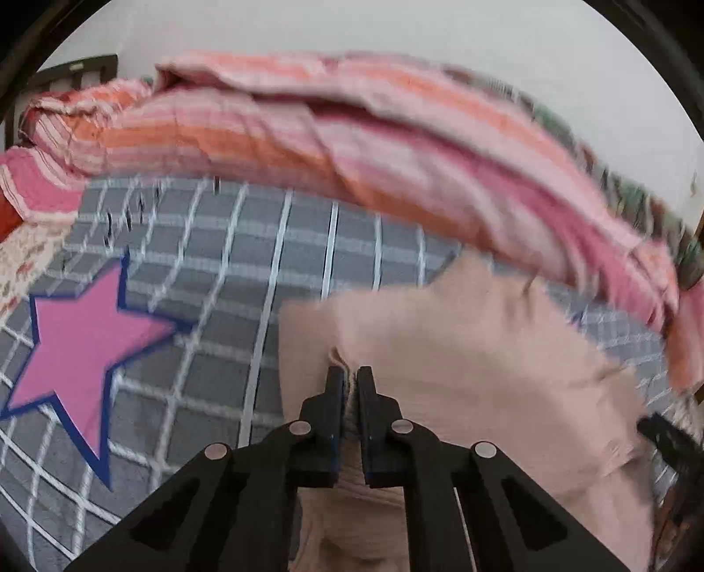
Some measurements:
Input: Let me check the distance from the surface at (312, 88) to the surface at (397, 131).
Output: It comes to 9.6 centimetres.
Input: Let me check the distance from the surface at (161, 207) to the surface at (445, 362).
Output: roughly 26.8 centimetres
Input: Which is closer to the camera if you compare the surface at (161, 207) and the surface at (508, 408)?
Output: The nearer one is the surface at (508, 408).
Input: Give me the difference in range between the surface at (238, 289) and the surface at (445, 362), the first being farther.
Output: Depth difference is 2.7 centimetres.
